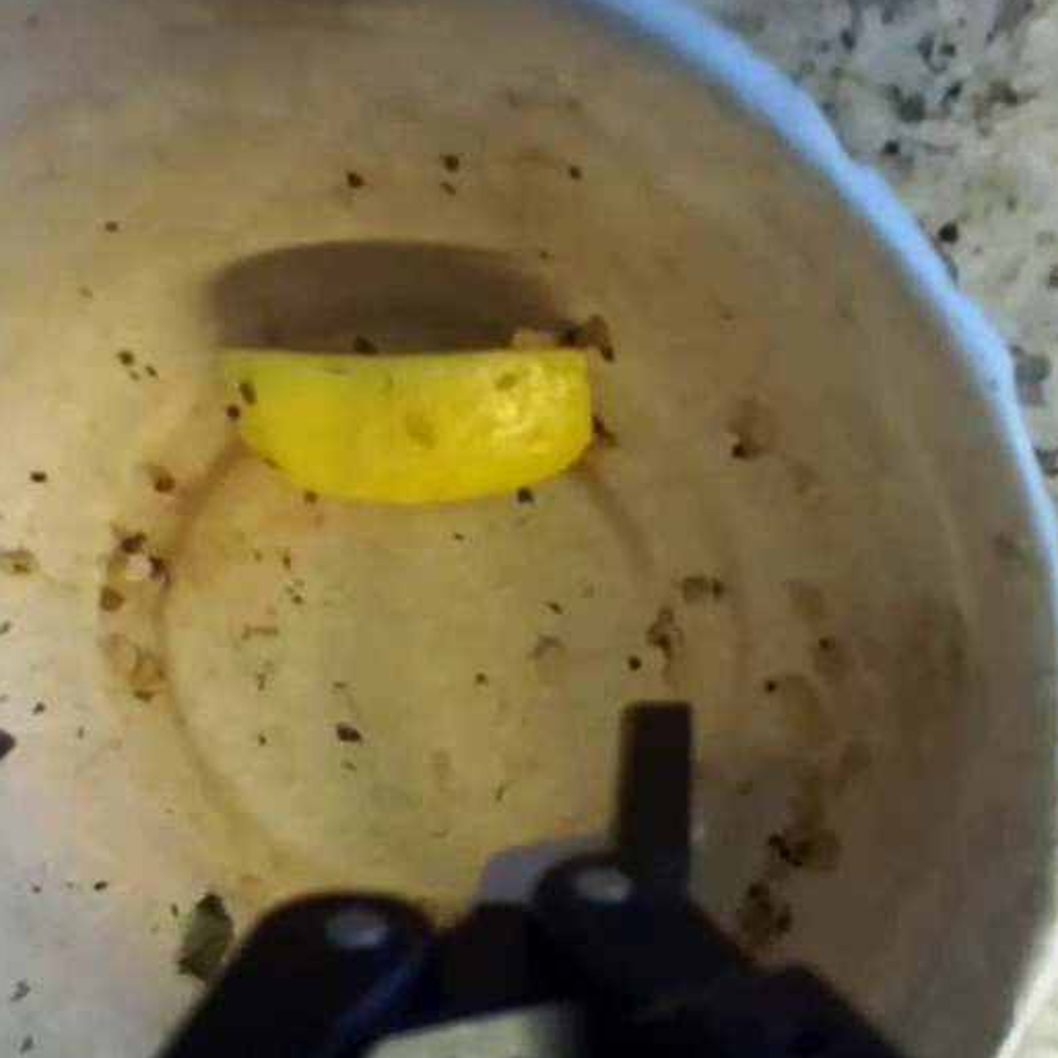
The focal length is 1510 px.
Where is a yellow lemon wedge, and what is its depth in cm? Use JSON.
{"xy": [394, 430], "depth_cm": 22.0}
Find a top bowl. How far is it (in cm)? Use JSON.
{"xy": [9, 687], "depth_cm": 24.5}
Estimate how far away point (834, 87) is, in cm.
23.0
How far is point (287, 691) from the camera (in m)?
0.254
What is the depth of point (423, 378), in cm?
21.8
